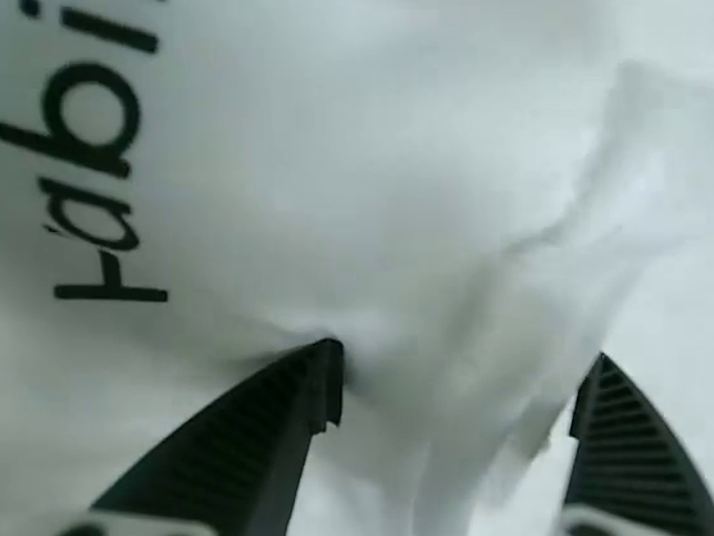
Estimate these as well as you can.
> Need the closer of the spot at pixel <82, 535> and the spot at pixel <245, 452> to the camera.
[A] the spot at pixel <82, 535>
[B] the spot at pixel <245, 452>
A
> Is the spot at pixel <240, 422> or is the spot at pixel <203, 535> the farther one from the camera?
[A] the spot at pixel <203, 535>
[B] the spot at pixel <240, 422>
B
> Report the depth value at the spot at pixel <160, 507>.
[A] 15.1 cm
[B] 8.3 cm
B
